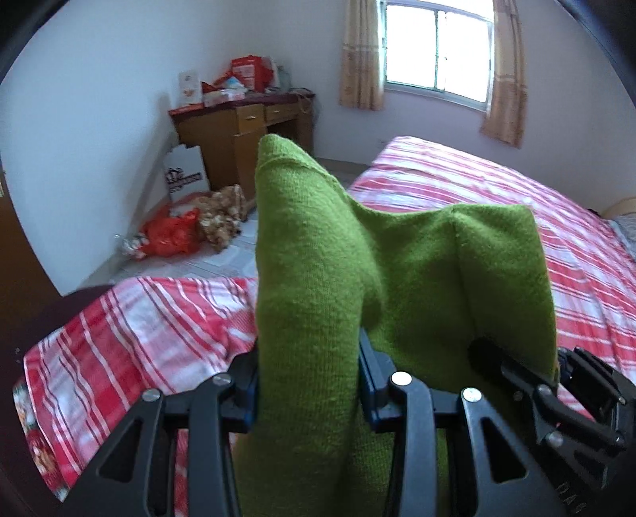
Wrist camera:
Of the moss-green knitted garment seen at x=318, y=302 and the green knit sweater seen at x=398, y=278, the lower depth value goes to the moss-green knitted garment.
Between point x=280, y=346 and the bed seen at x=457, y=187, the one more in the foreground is point x=280, y=346.
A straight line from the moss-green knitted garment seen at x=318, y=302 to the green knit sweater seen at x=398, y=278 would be 7 cm long.
